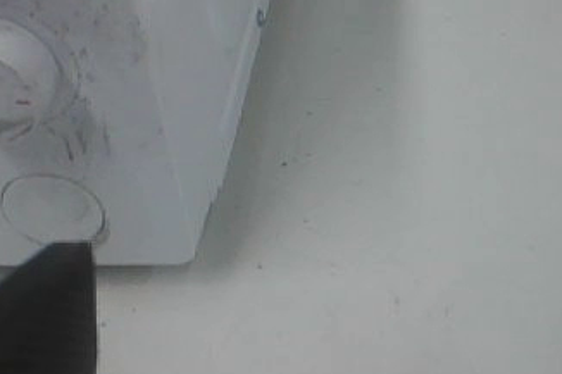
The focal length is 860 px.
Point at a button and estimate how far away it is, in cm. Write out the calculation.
Position in the image: (50, 209)
Edges: (0, 208), (102, 208)
Size in pixels = 102 - 0 = 102 px
Real size ≈ 3.6 cm
Depth = focal length · real size / size in pixels = 860 · 3.6 / 102 = 30.4 cm
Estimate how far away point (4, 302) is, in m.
0.096
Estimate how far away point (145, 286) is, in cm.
33.2
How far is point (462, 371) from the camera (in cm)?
29.2
